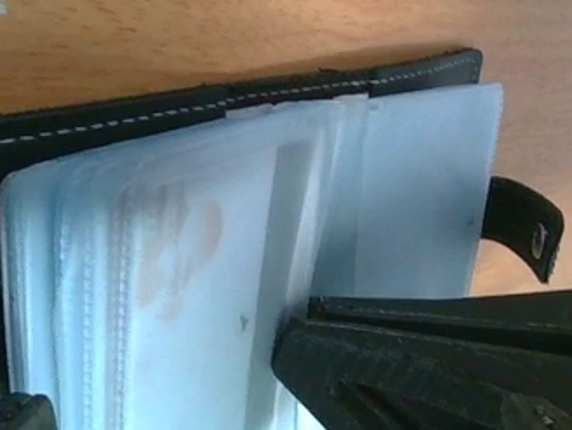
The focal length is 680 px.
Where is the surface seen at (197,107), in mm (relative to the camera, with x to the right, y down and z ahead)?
(-16, -19, 120)

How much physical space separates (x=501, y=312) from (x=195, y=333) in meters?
0.071

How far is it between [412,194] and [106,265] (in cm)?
9.0

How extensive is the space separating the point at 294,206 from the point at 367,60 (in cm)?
4.3

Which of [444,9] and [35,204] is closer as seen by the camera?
[35,204]

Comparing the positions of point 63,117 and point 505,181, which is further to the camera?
point 505,181

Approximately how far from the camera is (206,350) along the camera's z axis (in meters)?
0.130

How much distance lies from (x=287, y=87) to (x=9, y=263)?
0.066 metres

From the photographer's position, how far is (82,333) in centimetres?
10.5

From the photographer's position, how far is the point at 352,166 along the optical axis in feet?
0.497

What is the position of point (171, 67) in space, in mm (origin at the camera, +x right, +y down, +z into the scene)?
(-20, -26, 117)

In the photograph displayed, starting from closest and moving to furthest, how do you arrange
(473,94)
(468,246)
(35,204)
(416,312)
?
1. (35,204)
2. (416,312)
3. (473,94)
4. (468,246)

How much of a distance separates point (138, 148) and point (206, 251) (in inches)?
0.96

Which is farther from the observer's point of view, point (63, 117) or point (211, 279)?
point (211, 279)

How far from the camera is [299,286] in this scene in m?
0.151

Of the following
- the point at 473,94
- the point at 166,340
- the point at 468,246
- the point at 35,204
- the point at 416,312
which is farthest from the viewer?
the point at 468,246

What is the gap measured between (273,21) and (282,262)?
4.9 centimetres

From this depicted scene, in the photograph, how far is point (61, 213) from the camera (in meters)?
0.095

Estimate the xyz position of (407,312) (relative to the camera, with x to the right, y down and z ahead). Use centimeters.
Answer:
(2.7, 2.2, 15.5)

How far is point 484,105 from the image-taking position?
0.593 feet

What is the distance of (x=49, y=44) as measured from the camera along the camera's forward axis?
0.099 meters

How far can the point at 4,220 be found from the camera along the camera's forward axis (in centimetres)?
9.4

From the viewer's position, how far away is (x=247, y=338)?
14.1cm
